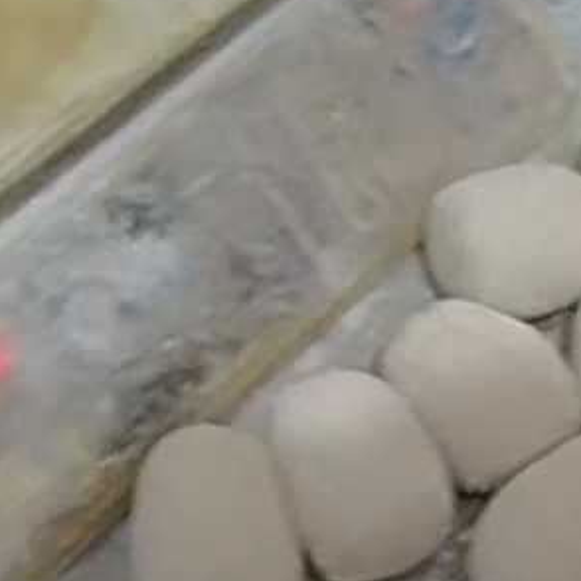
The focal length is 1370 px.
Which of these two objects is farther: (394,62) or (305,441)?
(394,62)

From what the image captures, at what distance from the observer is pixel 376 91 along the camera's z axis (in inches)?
19.32

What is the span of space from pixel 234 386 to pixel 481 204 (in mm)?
105

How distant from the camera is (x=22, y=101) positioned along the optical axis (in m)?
0.43

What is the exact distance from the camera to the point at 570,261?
479 millimetres

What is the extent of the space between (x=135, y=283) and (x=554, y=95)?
0.605ft

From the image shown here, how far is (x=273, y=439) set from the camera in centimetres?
45.1

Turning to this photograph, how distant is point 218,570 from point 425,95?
0.18 meters

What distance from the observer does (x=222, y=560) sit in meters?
0.45

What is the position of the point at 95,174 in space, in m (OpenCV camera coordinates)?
(-0.064, -0.038, 0.446)

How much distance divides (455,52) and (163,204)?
0.422 feet

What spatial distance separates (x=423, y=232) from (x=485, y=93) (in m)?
0.06

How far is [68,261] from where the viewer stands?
443mm

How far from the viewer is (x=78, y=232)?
445 millimetres

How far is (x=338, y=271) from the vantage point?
1.635ft

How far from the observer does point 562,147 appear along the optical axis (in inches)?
20.82

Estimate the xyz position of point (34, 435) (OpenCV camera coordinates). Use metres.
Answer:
(-0.083, 0.047, 0.446)

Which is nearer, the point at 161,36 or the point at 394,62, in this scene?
the point at 161,36

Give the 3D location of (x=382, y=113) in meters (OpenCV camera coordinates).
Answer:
(0.033, -0.064, 0.494)

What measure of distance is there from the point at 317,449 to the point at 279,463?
0.01 m
